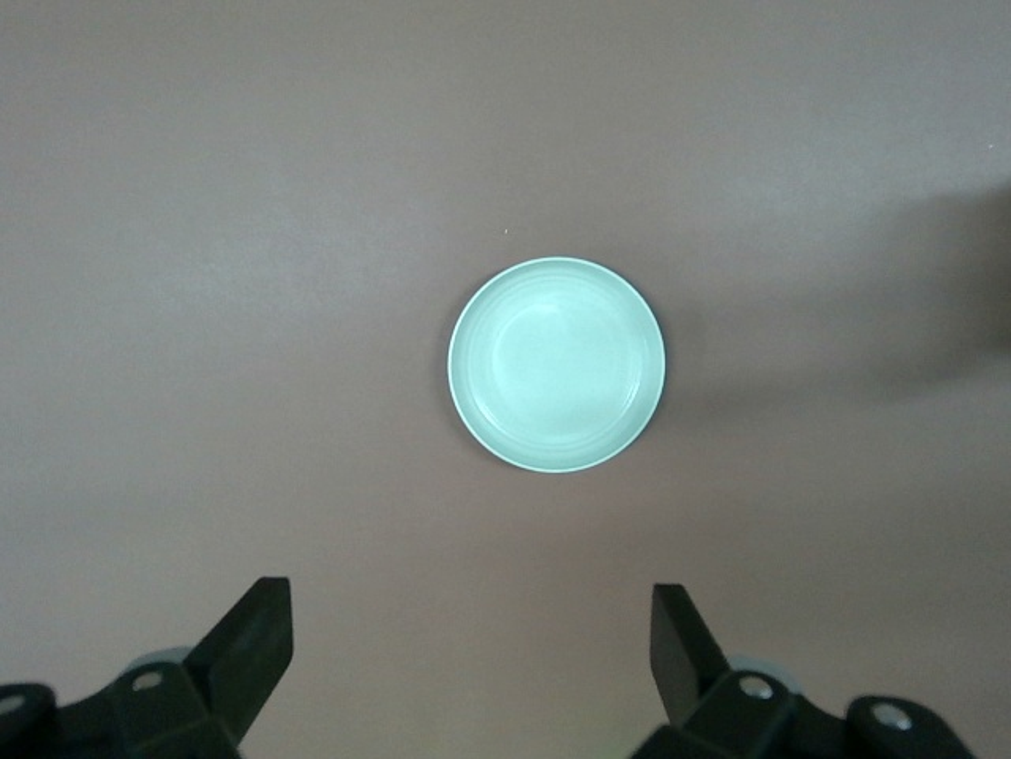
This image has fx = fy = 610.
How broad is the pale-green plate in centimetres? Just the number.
18.4
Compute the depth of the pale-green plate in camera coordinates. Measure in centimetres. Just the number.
53.8
